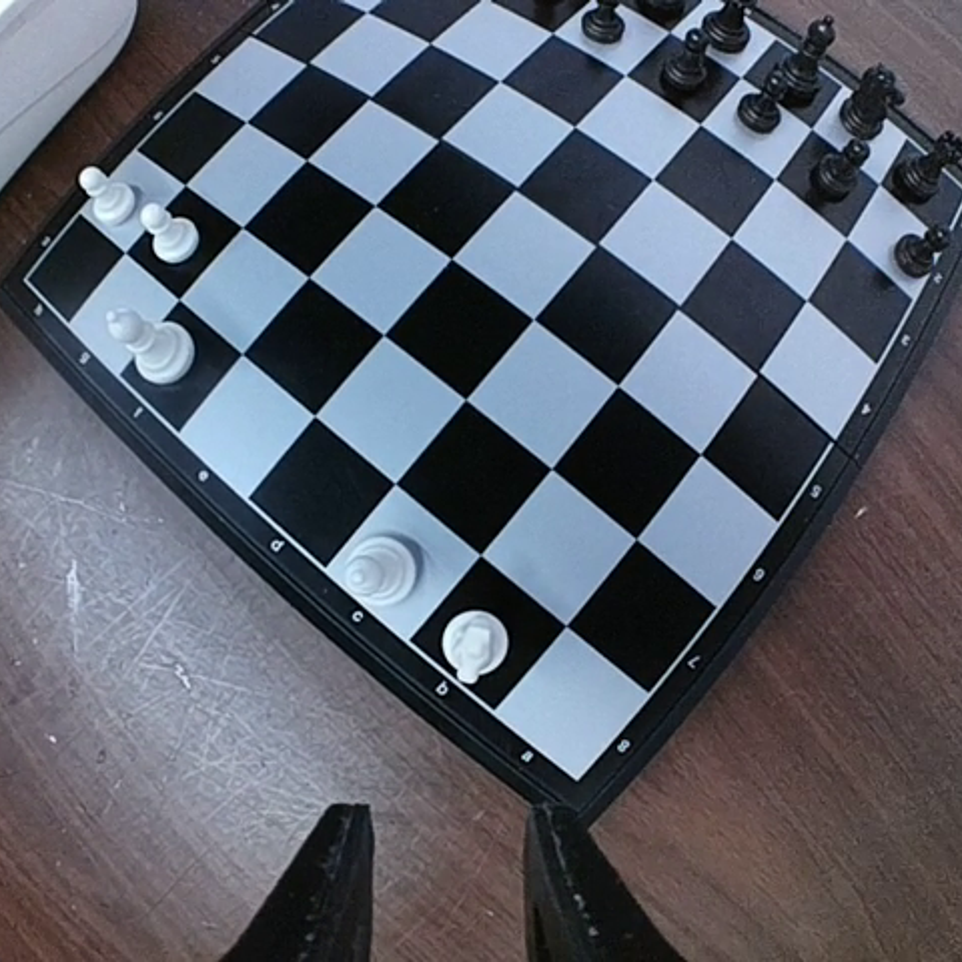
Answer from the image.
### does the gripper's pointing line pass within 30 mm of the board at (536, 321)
nope

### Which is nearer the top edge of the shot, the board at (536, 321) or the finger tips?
the board at (536, 321)

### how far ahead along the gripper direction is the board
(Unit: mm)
136

